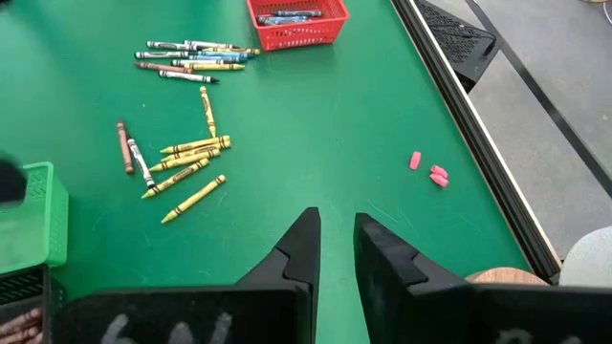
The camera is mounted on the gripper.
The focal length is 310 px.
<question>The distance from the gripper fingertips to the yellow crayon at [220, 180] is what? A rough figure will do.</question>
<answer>12 inches</answer>
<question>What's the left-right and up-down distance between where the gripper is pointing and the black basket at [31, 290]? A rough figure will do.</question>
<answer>Left: 12 inches and down: 7 inches</answer>
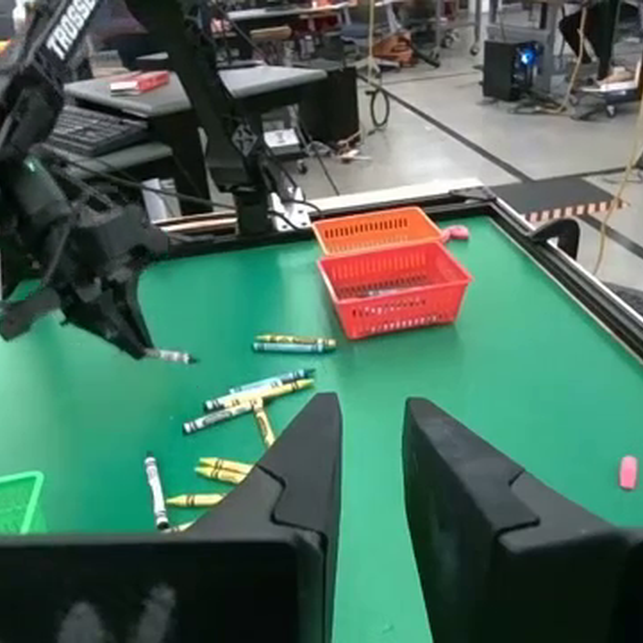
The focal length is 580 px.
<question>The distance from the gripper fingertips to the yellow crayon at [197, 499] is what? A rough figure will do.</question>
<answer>15 inches</answer>
